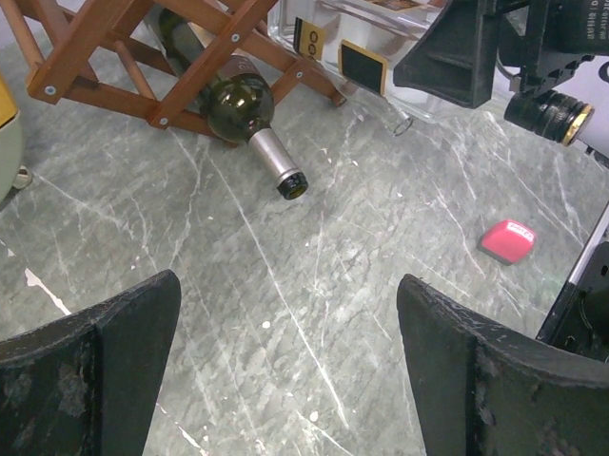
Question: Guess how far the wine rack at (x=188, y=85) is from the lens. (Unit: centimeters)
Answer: Close to 37.1 centimeters.

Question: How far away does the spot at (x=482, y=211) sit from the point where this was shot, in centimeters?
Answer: Looks like 50.3 centimeters.

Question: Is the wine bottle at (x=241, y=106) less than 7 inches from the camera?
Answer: no

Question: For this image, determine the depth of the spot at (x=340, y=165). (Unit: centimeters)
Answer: Looks like 50.2 centimeters.

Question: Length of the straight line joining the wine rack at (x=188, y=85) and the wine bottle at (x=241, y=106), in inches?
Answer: Best guess: 2.0 inches.

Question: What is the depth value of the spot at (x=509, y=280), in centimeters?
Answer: 46.4 centimeters or so.

